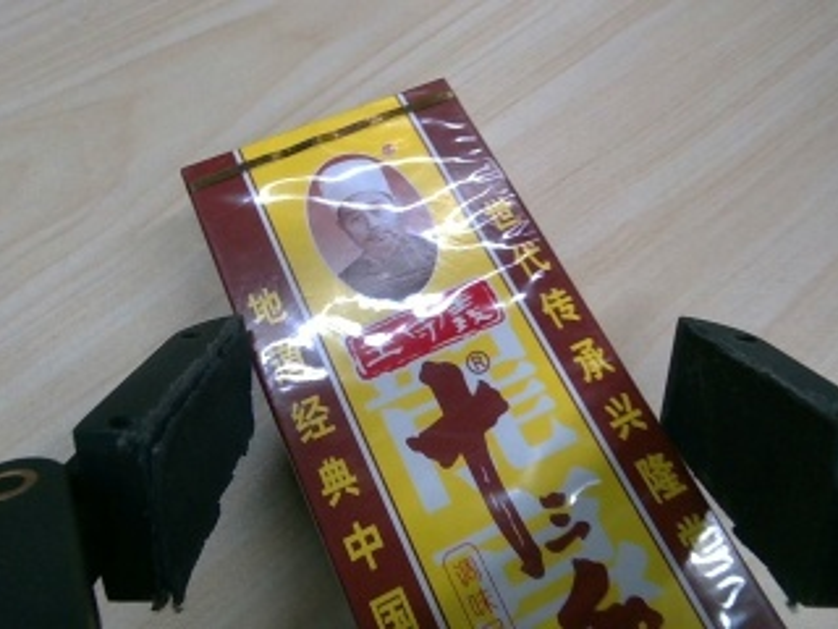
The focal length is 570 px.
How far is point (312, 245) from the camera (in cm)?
10.7
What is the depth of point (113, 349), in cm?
12.3
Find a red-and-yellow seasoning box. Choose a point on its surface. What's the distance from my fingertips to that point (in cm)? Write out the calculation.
Where the fingertips would meet: at (456, 352), depth ~ 11.4 cm
Red-and-yellow seasoning box: at (511, 509), depth ~ 9.0 cm
Forward = object depth - fingertip depth = 9.0 - 11.4 = -2.4 cm
Right of the fingertips ~ 0.7 cm
Down from the fingertips ~ 2.4 cm
Total distance = sqrt(forward**2 + right**2 + down**2) = sqrt((-2.4)**2 + 0.7**2 + 2.4**2) = 3.5 cm
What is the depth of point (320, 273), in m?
0.105
